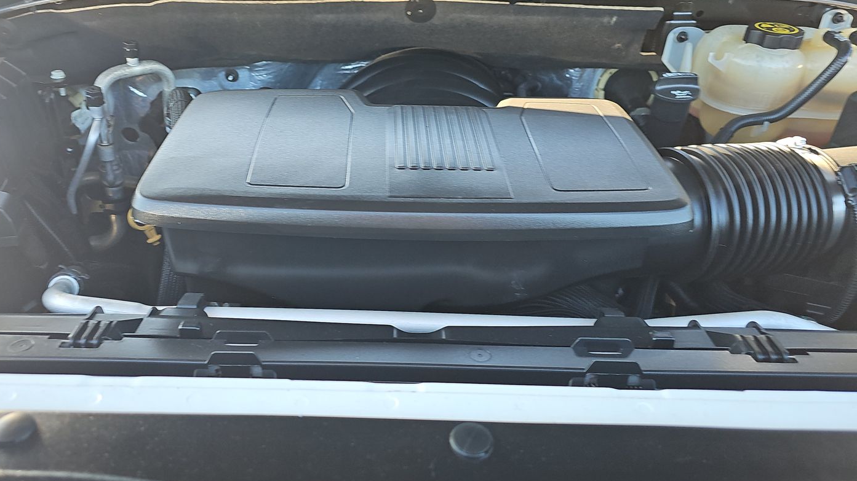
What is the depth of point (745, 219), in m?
0.630
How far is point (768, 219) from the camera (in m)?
0.630
